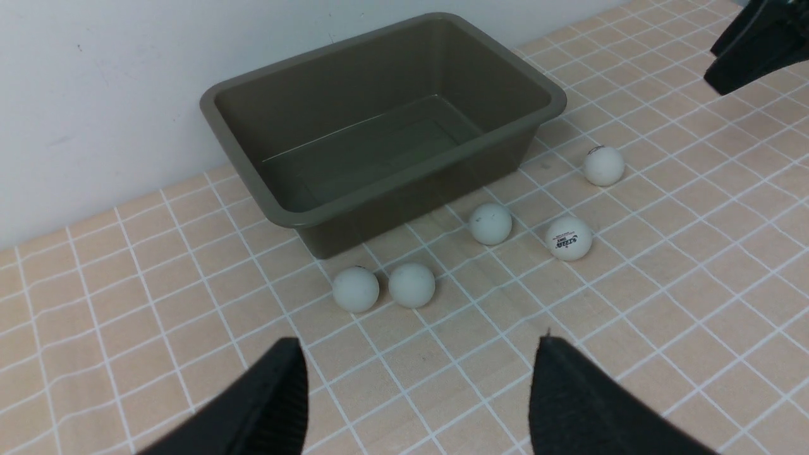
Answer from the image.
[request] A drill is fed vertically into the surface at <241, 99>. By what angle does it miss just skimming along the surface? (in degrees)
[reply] 9
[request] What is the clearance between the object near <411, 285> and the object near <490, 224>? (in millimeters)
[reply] 66
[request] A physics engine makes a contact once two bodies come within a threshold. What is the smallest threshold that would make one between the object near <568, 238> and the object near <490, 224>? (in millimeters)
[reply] 32
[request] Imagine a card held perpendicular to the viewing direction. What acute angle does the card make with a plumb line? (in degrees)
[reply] 47
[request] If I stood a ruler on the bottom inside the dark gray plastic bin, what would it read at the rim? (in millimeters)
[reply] 89
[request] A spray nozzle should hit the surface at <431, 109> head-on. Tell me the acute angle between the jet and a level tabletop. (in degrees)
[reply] 90
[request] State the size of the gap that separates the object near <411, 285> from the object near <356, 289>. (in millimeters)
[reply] 11
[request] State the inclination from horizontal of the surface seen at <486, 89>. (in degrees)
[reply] 81
